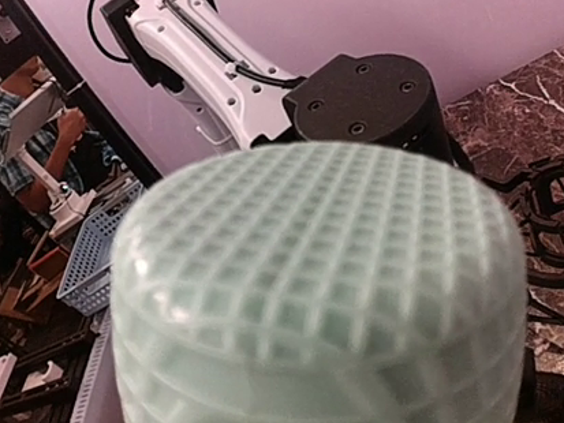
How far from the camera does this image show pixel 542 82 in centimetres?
63.5

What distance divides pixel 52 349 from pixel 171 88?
2.217 ft

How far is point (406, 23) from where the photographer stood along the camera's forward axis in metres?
0.715

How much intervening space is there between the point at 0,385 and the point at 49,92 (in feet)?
2.115

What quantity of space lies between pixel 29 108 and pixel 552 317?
39.22 inches

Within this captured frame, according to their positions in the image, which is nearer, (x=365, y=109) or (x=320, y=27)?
(x=365, y=109)

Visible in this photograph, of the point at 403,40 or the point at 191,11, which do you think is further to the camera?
the point at 403,40

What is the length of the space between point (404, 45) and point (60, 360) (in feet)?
2.877

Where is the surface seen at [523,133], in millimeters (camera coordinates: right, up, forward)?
(336, 107, 585)

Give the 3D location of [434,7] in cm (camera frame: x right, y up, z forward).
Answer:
(25.2, 33.9, 69.7)

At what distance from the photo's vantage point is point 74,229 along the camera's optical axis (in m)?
1.344

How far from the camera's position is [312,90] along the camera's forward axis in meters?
0.185

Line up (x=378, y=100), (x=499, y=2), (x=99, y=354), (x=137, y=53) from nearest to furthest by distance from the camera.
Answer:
(x=378, y=100), (x=137, y=53), (x=499, y=2), (x=99, y=354)

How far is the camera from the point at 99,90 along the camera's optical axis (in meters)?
0.780

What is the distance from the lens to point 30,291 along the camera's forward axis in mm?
2911

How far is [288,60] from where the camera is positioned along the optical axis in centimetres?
75.2

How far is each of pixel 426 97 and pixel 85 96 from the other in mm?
746

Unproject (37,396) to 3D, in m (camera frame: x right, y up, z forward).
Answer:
(-0.459, -0.348, 0.751)

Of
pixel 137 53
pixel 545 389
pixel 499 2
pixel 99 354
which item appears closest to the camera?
pixel 545 389

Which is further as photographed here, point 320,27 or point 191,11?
point 320,27

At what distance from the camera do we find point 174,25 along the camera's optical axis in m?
0.315

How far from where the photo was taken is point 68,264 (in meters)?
0.942

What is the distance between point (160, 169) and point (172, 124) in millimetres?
100
